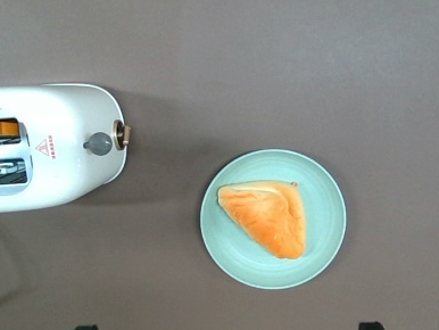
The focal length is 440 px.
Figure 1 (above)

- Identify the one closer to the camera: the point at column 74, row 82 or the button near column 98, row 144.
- the button near column 98, row 144
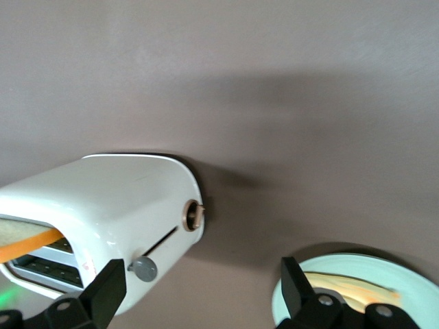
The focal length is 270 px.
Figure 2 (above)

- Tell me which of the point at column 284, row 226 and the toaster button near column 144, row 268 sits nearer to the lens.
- the toaster button near column 144, row 268
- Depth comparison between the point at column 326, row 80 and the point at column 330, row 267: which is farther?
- the point at column 330, row 267
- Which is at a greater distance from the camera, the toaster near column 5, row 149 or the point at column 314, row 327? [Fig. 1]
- the point at column 314, row 327
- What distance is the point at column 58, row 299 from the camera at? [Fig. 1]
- about 668 mm
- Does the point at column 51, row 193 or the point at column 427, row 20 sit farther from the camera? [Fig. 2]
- the point at column 51, row 193
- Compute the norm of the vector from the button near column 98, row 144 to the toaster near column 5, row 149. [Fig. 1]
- about 95 mm
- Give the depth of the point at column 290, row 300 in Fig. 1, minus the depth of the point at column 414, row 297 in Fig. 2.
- 357 mm
